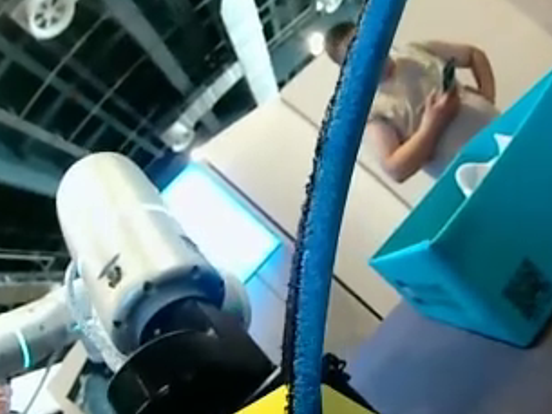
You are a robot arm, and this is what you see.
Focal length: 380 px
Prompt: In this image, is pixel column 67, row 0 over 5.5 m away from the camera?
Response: no

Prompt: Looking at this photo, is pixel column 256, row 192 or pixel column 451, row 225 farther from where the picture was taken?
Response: pixel column 256, row 192

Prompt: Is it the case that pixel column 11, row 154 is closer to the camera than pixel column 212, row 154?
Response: no

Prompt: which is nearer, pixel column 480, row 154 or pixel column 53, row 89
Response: pixel column 480, row 154

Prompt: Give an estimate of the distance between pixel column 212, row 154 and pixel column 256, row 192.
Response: approximately 0.33 m

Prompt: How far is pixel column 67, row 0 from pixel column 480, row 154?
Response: approximately 3.28 m

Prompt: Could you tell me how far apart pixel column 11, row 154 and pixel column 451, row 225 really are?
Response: approximately 5.17 m

